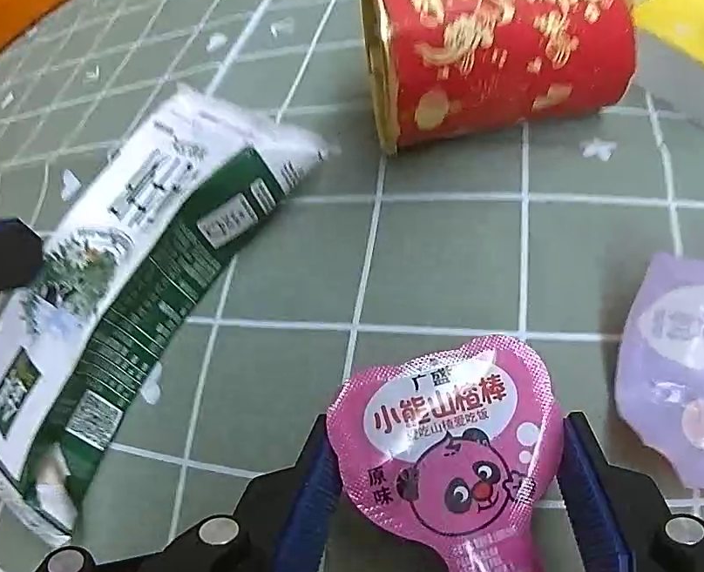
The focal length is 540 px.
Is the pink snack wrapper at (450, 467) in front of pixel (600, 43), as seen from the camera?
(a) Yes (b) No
a

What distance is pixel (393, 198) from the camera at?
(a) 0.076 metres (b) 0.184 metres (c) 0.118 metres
b

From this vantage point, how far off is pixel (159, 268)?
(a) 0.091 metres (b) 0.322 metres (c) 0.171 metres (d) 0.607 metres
c

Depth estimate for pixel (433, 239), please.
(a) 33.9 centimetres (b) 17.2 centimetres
b

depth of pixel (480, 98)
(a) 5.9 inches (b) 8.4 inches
a

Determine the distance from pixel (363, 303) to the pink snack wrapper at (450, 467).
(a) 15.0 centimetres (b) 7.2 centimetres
b

